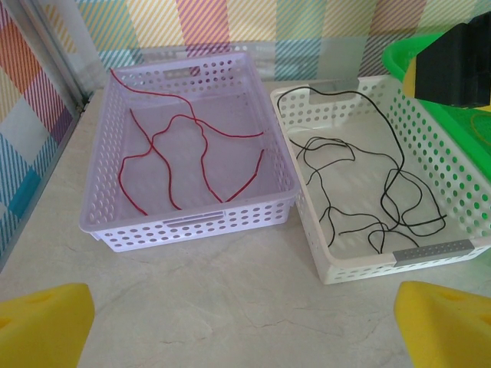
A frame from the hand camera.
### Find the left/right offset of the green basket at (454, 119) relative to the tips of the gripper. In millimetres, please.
right 272

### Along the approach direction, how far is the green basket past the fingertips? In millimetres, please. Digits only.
309

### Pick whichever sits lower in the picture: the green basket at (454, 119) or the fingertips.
the fingertips

